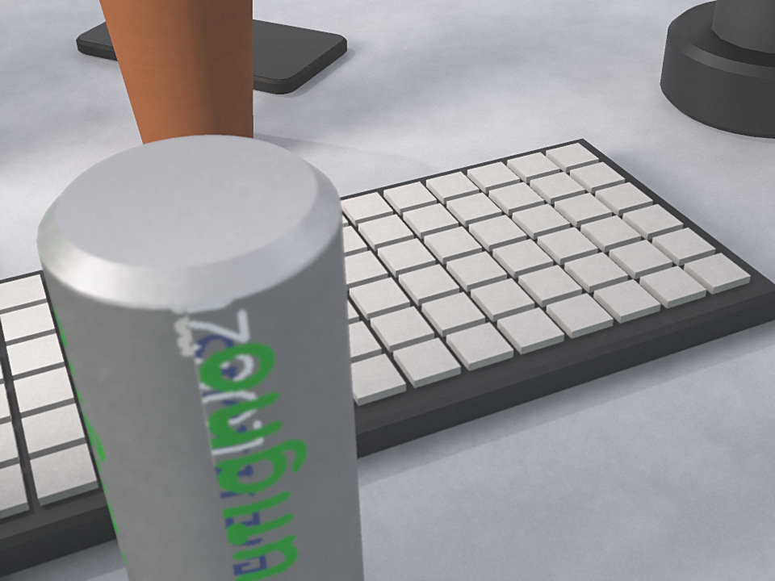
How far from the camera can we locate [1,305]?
13.69 inches

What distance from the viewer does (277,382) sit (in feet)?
0.562

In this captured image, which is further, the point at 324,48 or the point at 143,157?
the point at 324,48

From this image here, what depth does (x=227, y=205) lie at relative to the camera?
0.562ft

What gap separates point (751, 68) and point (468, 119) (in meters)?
0.132

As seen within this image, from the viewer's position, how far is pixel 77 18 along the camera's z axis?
0.617 m

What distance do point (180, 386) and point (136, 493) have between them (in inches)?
1.26

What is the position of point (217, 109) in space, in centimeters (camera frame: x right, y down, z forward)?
(-7.4, -7.9, 43.4)

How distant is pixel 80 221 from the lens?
6.62 inches

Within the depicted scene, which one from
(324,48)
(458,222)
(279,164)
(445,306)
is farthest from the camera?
(324,48)

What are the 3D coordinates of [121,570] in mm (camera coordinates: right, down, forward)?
(-73, 77, 275)

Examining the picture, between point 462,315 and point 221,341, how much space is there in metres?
0.183

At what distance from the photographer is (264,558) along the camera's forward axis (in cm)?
19.4

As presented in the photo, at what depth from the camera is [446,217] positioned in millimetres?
387

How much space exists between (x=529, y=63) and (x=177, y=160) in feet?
1.284

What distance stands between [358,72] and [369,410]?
0.283 m

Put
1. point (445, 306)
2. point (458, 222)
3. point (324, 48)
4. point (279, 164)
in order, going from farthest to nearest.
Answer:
point (324, 48)
point (458, 222)
point (445, 306)
point (279, 164)

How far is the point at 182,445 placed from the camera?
17.3 cm

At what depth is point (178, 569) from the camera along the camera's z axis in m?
0.195

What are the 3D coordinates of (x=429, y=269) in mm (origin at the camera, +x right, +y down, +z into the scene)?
(15, -8, 359)

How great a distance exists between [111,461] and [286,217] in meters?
0.058

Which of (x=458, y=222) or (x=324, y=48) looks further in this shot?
(x=324, y=48)

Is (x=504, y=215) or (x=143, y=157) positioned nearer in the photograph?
(x=143, y=157)
